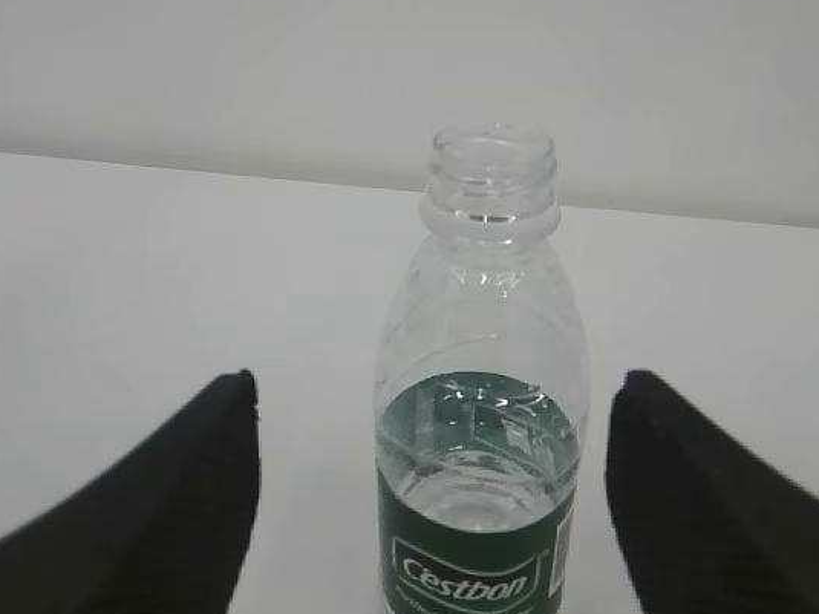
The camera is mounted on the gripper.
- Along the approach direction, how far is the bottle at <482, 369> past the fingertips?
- 53 mm
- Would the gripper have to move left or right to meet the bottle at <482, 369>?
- right
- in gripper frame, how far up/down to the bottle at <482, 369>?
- down by 30 mm
